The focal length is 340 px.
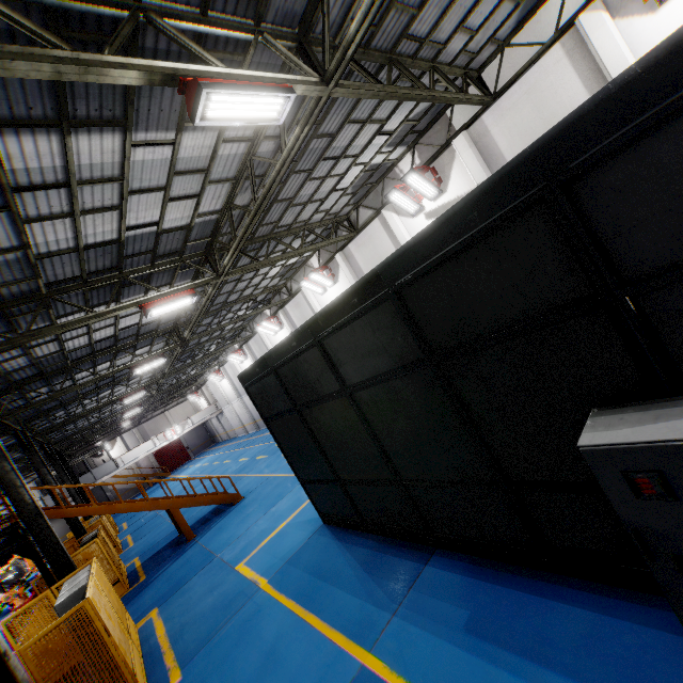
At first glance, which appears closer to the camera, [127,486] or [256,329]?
[256,329]

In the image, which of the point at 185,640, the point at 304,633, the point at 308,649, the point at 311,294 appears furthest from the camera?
the point at 311,294

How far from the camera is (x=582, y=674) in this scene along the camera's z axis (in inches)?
130

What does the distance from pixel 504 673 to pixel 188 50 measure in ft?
28.4

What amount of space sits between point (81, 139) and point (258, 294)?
621 inches

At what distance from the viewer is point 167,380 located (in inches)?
1296

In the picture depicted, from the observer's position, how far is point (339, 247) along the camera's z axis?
1816 centimetres

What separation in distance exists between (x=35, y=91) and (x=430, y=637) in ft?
30.3

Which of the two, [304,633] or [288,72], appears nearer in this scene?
[304,633]

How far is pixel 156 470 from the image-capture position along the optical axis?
4766cm

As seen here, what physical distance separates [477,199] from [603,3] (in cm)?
1041

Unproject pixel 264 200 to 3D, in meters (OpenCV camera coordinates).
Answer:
(-1.97, -3.60, 8.70)

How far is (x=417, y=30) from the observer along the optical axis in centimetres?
783

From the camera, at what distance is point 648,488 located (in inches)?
101

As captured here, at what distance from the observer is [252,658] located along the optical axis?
5887mm

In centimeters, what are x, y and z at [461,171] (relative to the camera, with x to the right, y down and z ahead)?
(438, -620, 1245)

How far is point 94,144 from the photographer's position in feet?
19.9

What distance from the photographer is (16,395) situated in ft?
50.0

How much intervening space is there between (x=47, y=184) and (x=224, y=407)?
38.6m

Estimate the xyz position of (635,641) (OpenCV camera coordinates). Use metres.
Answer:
(2.84, 2.91, 3.30)

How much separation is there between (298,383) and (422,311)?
363 cm

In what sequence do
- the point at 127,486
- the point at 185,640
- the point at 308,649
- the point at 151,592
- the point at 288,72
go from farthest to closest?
the point at 127,486, the point at 151,592, the point at 185,640, the point at 288,72, the point at 308,649

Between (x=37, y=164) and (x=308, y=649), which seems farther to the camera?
(x=37, y=164)
